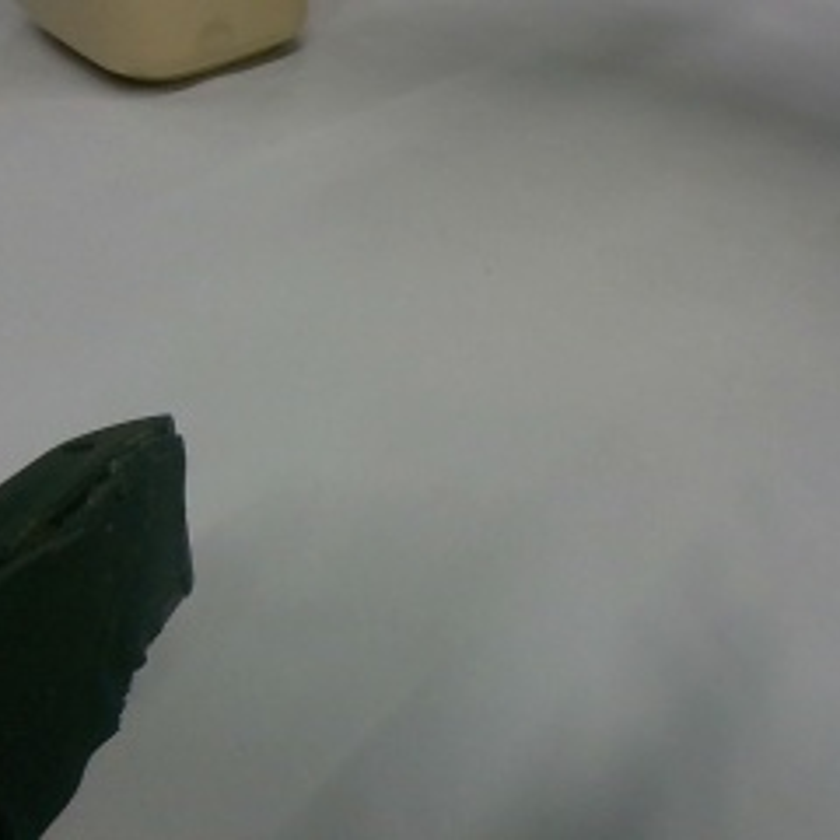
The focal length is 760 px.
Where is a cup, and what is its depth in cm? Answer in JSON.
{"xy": [169, 36], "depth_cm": 24.1}
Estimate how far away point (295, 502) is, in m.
0.159
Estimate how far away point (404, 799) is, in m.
0.125
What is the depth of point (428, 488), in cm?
16.5
